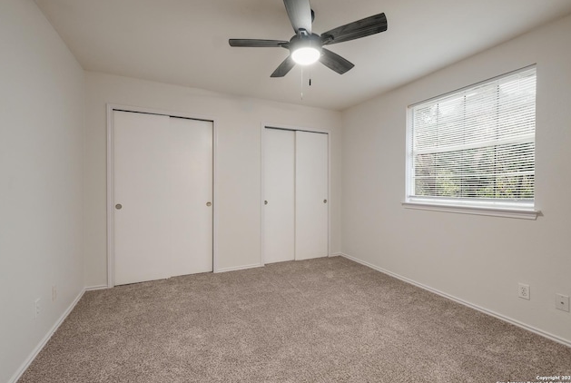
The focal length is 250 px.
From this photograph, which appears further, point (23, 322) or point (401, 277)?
point (401, 277)

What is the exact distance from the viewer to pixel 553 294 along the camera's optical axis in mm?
1977

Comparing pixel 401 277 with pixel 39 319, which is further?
pixel 401 277

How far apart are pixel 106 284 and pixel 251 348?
6.93 feet

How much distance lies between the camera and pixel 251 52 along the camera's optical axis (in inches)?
93.9

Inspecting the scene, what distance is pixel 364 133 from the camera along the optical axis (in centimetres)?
387

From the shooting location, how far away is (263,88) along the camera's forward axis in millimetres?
3309

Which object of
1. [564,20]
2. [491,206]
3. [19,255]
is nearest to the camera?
[19,255]

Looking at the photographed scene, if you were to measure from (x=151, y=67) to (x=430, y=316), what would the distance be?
376 centimetres

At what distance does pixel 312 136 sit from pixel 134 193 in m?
2.70

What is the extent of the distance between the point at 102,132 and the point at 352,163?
11.3ft

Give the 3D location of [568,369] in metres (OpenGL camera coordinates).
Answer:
(1.83, -1.15, -1.64)

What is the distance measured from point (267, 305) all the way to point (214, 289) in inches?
28.6

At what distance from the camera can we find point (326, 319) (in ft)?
7.44

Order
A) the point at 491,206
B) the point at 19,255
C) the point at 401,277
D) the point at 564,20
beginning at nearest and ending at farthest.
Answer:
the point at 19,255 → the point at 564,20 → the point at 491,206 → the point at 401,277

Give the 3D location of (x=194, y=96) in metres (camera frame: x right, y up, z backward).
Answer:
(-1.20, 1.25, -3.33)

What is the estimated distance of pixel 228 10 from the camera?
73.0 inches

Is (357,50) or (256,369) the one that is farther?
(357,50)

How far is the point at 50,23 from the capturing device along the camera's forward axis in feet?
6.53

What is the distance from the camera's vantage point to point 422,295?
9.11 feet

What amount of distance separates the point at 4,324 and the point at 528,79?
413 cm

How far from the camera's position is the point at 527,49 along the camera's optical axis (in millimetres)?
2111

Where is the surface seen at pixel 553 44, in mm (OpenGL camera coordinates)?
(2075, 1136, -1971)
